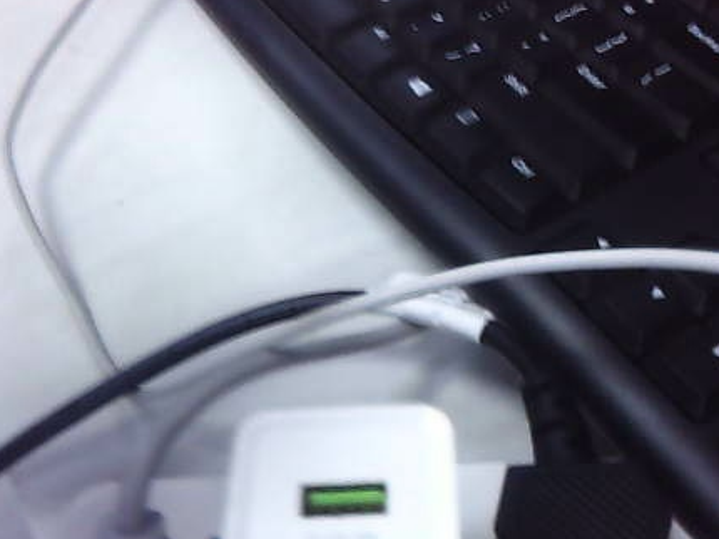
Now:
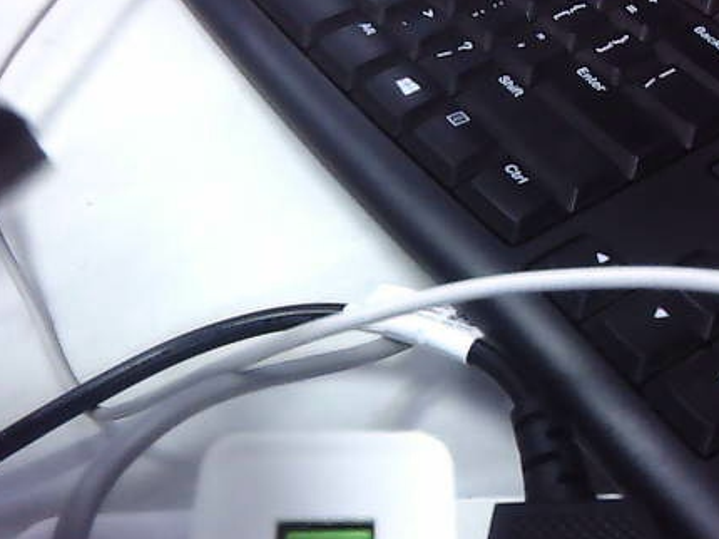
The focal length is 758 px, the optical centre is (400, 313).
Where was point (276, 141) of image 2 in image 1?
[294, 139]
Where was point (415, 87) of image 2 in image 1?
[427, 89]
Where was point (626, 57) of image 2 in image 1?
[624, 57]
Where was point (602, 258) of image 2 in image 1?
[603, 243]
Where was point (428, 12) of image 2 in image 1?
[438, 17]
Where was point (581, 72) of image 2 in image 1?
[582, 72]
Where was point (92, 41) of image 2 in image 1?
[117, 47]
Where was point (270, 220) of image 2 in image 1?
[290, 214]
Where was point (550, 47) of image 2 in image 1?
[553, 48]
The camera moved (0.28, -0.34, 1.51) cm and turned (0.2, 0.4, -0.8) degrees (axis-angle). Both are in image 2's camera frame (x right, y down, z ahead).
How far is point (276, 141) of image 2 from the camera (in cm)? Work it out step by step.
In image 1: (294, 139)
Lens distortion: small
Corrected for the turn = (294, 139) rotated by (-0.2, -0.4, 0.8) degrees = (291, 140)
Disparity in x = 291 - 276 = 15 px
Pixels from centre = 291 - 400 = -109 px
Depth = (focal length · move right - pixels from centre · move ahead) / disparity = (758 · 0.28 - (-109) · 1.51) / 15 = (212.24 - (-164.59)) / 15 = 376.83 / 15 = 25.1 cm
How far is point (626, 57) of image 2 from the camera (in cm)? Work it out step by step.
In image 1: (624, 57)
Lens distortion: small
Corrected for the turn = (624, 57) rotated by (-0.2, -0.4, 0.8) degrees = (622, 64)
Disparity in y = 64 - 57 = 7 px, too small to triangulate
Depth by eye ≈ 21.3 cm
